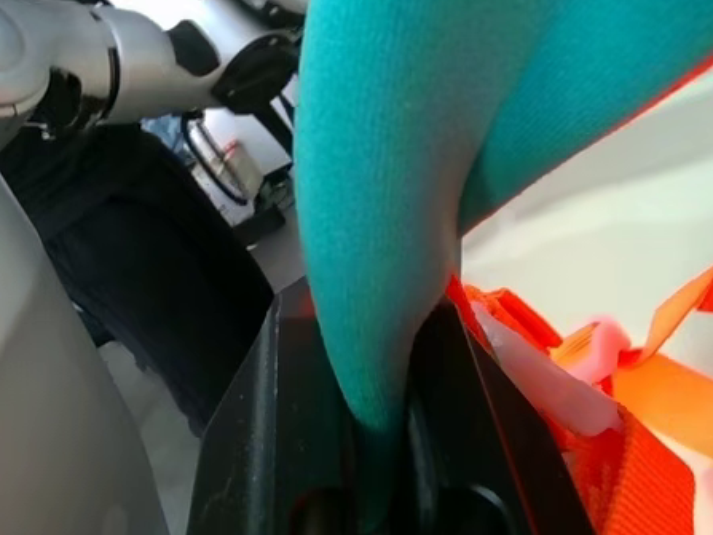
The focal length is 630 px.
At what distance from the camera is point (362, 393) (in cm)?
6.5

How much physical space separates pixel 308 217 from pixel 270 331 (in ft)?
0.053

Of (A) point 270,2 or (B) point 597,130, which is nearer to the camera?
(B) point 597,130

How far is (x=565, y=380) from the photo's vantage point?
0.354 feet

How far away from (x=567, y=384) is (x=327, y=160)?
0.222 ft

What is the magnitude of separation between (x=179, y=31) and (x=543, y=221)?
240 mm

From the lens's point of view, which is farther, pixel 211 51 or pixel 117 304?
pixel 117 304

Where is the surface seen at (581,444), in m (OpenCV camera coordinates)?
(0.034, 0.027, 0.101)

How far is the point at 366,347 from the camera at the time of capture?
0.064m

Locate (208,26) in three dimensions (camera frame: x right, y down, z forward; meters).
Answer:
(-0.085, -0.138, 0.348)

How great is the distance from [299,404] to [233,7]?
335 millimetres

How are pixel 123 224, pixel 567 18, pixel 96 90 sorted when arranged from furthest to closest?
pixel 123 224 → pixel 96 90 → pixel 567 18

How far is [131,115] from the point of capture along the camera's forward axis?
0.340 m

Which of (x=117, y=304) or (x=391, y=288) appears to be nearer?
(x=391, y=288)

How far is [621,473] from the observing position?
10.1 cm

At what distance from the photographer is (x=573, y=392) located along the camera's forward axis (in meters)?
0.106

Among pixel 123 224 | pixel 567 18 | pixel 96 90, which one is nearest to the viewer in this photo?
pixel 567 18

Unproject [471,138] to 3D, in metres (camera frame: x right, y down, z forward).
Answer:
(0.011, -0.013, 0.063)

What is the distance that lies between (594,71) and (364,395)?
0.129 feet

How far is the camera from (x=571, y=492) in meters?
0.063

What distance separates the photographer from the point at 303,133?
2.33 inches

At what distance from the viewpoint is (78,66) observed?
0.292m
